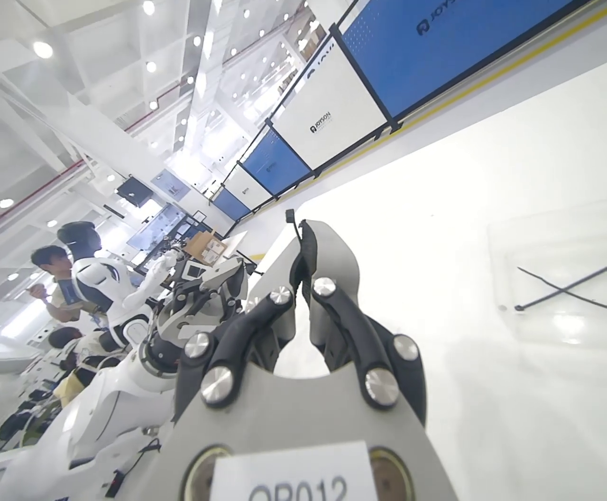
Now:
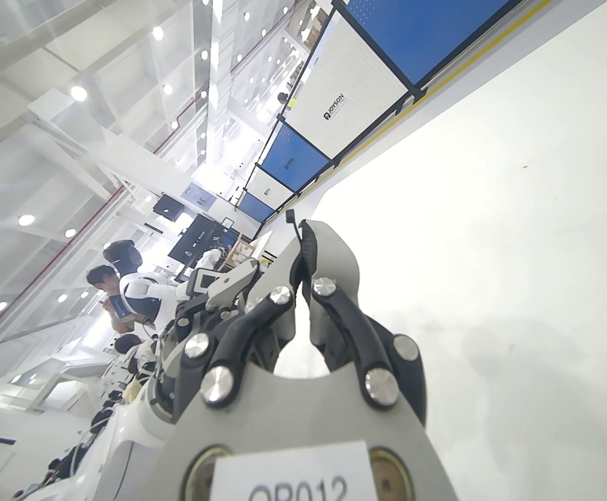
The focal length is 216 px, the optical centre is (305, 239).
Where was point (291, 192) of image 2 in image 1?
[270, 195]
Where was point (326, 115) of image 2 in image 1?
[312, 129]
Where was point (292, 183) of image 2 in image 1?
[272, 187]
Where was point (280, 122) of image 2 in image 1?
[267, 126]
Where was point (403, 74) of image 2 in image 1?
[384, 106]
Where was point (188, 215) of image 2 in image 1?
[155, 203]
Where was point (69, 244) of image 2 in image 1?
[3, 215]
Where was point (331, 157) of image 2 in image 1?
[312, 168]
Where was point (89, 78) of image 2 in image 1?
[59, 37]
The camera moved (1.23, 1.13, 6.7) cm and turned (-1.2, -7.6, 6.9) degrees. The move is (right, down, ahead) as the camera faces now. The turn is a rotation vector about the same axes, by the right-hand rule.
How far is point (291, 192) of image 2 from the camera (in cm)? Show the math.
Match in image 1: (270, 195)
Lens distortion: small
With the camera's turn undone = (270, 195) rotated by (1.2, 7.6, -6.9) degrees = (294, 194)
Shift in x = 294 - 291 = 3 px, too small to triangulate
Depth by eye: about 420.3 cm
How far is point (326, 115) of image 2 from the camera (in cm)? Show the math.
Match in image 1: (312, 129)
Lens distortion: small
With the camera's turn undone = (312, 129) rotated by (1.2, 7.6, -6.9) degrees = (327, 120)
Shift in y = 120 - 115 = 5 px, too small to triangulate
Depth by eye: about 261.9 cm
